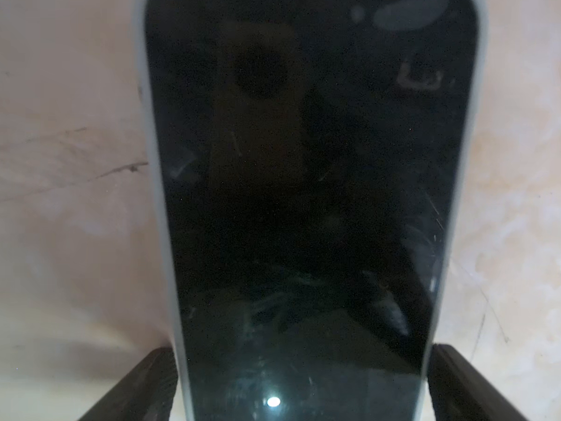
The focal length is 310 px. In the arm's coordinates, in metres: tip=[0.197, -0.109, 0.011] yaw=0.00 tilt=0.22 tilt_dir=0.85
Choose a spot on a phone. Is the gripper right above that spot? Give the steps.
Phone: at (302, 282)
Spot straight below the gripper: (298, 365)
Gap right in the picture ≈ 0.000 m
Gap up in the picture ≈ 0.031 m
Picture right, in the arm's axes = (cos(yaw), sin(yaw)) = (cos(0.00), sin(0.00)) = (1.000, 0.000)
Picture up, in the arm's axes = (-sin(yaw), cos(yaw)) = (0.000, 1.000)
Move = gap right × picture right + gap up × picture up = 0.000 × (1.000, 0.000) + 0.031 × (0.000, 1.000) = (0.000, 0.031) m
Goal = tip + move = (0.197, -0.109) + (0.000, 0.031) = (0.197, -0.078) m
Distance to move = √(0.000² + 0.031²) = 0.031 m
Lined up (within 0.02 m)? 0.031 ≥ 0.02, so no
